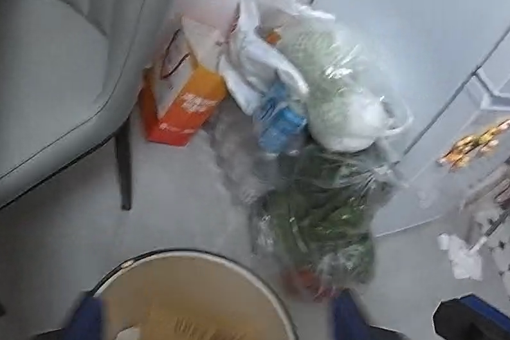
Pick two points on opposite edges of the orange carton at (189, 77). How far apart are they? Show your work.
Real span ≈ 32.1 cm
Endpoints: (147, 139), (219, 35)
Span in the image = √((219 - 147)² + (139 - 35)²) = 126 px
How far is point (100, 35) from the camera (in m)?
0.572
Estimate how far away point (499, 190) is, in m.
1.162
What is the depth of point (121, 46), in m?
0.451
